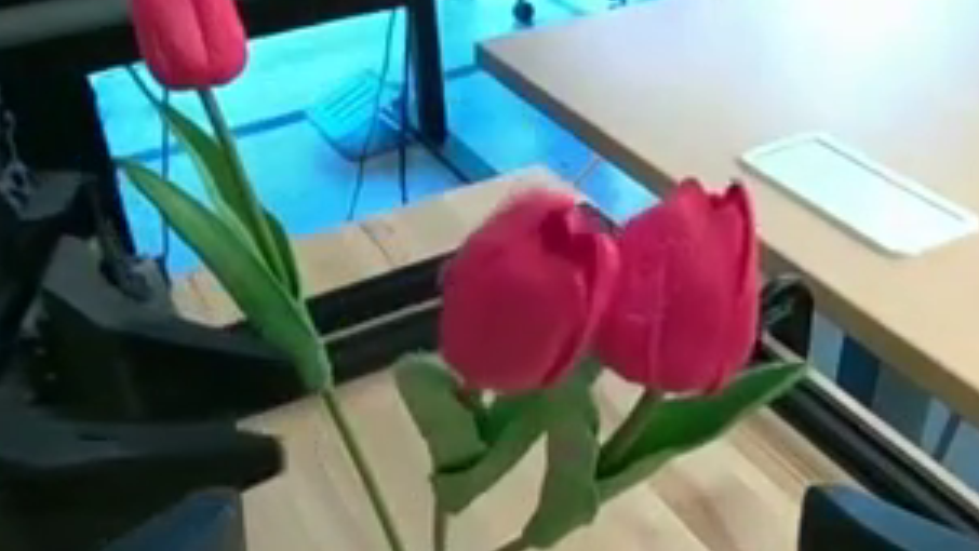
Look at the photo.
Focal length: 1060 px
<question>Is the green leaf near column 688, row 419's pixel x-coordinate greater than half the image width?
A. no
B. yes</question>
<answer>B</answer>
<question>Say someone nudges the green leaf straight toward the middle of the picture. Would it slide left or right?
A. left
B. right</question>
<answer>A</answer>
